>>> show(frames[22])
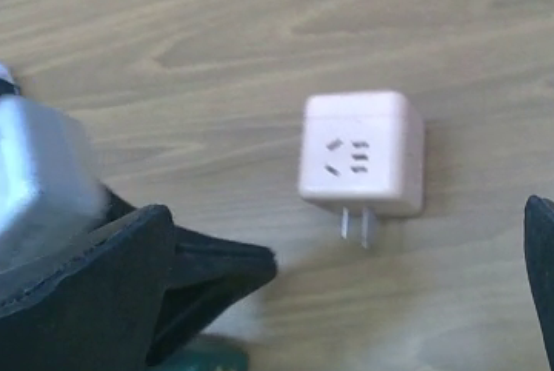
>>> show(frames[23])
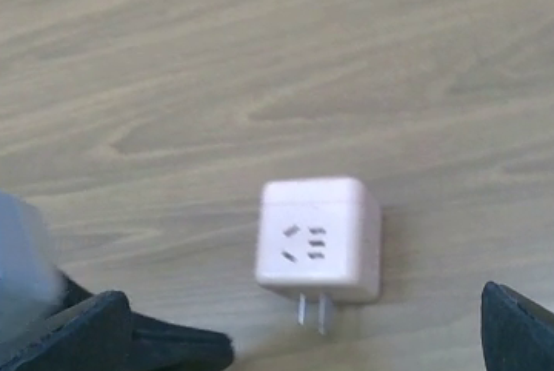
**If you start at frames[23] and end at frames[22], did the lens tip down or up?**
Down

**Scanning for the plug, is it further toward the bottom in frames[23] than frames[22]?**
Yes

